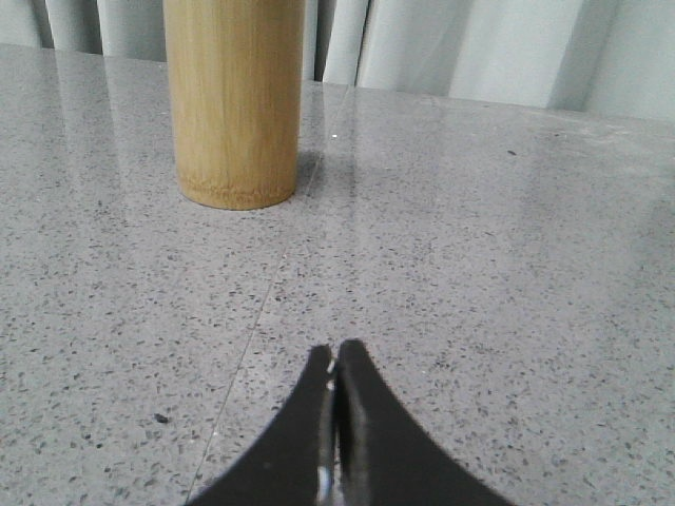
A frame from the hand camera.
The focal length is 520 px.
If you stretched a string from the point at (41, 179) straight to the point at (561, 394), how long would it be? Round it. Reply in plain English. The point at (561, 394) lies at a distance from the point at (41, 179) of about 0.32 m.
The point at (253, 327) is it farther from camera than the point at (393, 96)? no
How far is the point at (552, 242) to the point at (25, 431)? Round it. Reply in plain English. The distance of the point at (552, 242) from the point at (25, 431) is about 0.29 m.
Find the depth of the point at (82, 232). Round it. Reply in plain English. The distance between the camera and the point at (82, 232) comes out to 0.28 m.
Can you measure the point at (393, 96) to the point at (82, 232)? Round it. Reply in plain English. Taking depth into account, the point at (393, 96) and the point at (82, 232) are 0.42 m apart.
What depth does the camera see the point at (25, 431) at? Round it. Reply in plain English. The distance from the camera to the point at (25, 431) is 0.17 m.
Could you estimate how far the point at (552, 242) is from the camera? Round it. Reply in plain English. The point at (552, 242) sits 0.33 m from the camera.
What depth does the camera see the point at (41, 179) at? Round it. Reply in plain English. The depth at the point at (41, 179) is 0.34 m.
